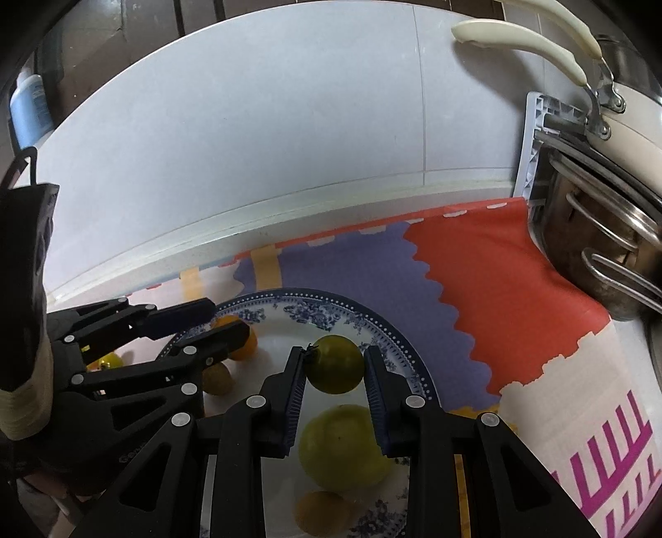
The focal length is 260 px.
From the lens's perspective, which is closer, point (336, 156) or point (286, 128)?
point (286, 128)

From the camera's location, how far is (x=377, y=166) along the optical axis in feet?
0.741

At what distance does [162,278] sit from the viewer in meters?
0.244

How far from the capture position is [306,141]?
198mm

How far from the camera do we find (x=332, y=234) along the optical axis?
245mm

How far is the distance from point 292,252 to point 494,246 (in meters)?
0.206

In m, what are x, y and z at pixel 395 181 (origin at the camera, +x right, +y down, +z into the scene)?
(0.062, -0.105, 0.238)

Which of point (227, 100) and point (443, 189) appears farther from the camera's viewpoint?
point (443, 189)

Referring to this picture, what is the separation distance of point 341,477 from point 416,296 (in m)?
0.148

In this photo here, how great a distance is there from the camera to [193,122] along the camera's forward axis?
160 mm

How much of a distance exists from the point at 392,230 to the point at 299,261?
0.095 meters

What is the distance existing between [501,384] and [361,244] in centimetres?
17.2

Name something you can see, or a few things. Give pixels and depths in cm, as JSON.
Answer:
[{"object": "larger green fruit", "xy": [343, 447], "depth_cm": 9.4}, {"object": "small green fruit", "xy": [337, 364], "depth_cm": 10.6}, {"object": "patterned cloth", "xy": [496, 282], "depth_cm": 19.6}]

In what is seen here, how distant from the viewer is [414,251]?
232 millimetres

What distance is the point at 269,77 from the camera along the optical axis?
0.150 m

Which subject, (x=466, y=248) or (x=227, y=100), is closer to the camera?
(x=227, y=100)

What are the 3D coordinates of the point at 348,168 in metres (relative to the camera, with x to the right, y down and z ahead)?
(0.013, -0.110, 0.224)

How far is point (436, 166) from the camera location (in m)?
0.233
